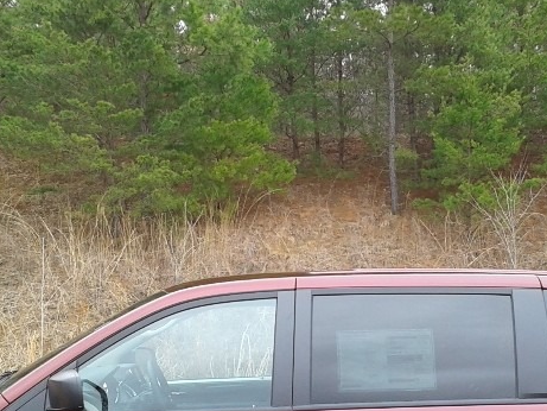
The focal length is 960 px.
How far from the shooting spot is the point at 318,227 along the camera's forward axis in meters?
22.5

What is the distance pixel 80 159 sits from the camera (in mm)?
19900

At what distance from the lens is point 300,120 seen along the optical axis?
23.1m

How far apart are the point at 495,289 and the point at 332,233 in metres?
17.9

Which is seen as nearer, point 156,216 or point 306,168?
point 156,216

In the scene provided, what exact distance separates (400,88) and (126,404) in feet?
62.4

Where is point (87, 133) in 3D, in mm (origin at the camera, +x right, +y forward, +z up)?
(-3831, 20154, 1463)

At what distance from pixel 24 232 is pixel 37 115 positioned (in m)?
3.15

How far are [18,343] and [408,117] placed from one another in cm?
1105

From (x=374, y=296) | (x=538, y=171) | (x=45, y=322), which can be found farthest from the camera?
(x=538, y=171)

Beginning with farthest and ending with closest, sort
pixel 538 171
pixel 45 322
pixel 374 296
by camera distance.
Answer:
pixel 538 171 > pixel 45 322 > pixel 374 296

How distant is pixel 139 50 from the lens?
1967 centimetres

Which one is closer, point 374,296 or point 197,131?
point 374,296

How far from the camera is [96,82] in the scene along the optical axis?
19949 millimetres

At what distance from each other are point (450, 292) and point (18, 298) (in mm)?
17183

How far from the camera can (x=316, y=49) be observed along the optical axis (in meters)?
22.6

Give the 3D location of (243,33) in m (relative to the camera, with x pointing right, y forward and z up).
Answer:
(-0.60, 20.03, 3.50)

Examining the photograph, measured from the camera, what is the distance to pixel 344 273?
14.8 feet

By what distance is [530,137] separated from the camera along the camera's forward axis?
2325cm

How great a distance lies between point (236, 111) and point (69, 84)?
11.4 feet

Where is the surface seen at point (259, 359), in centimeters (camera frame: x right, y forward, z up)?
(-7, 439, -71)

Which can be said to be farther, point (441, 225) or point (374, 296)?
point (441, 225)

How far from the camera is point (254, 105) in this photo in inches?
826
